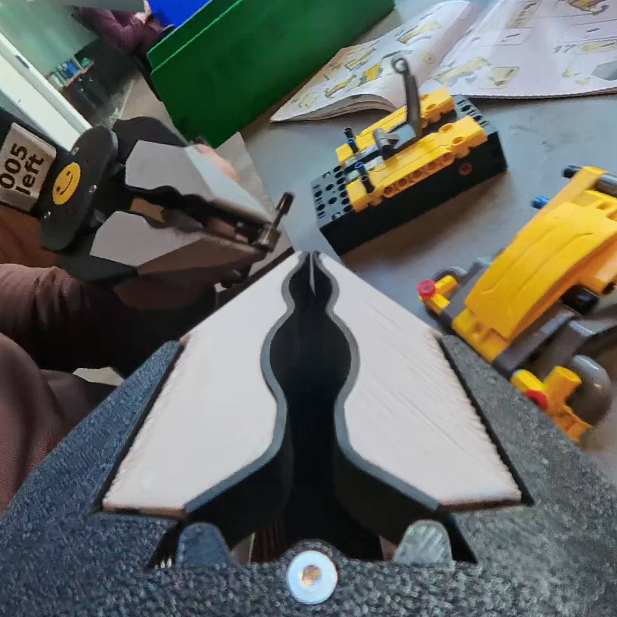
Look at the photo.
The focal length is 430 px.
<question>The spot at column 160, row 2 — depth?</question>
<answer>Roughly 68.4 centimetres.</answer>
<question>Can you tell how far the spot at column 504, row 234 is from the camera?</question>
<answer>Depth: 20.4 centimetres.</answer>
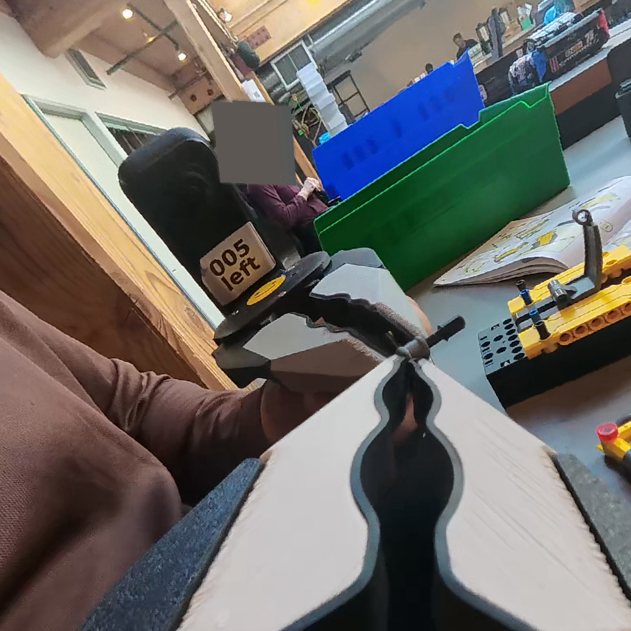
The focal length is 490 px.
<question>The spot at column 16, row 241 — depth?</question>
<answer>Roughly 85.6 centimetres.</answer>
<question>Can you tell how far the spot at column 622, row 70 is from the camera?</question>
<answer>Depth: 56.3 centimetres.</answer>
